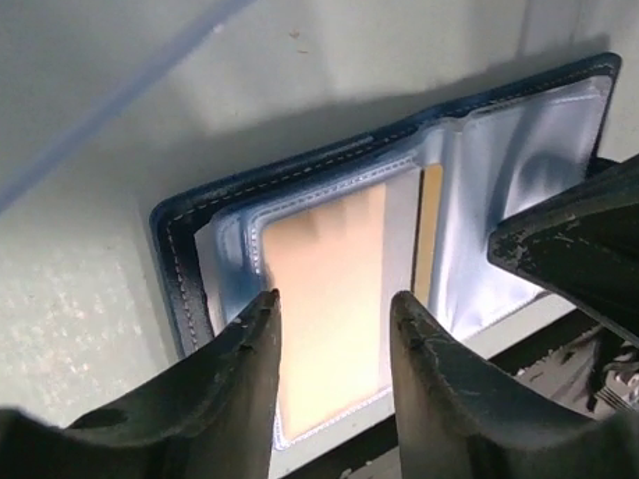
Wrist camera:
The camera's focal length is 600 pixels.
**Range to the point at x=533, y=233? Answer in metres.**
The depth is 0.182 metres.

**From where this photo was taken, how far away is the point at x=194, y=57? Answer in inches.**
4.8 inches.

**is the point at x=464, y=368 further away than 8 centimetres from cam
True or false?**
true

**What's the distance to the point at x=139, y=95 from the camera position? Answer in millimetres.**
Somewhere near 121 millimetres.

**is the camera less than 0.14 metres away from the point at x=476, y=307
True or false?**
false

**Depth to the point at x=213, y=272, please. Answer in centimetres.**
About 14.6 centimetres.

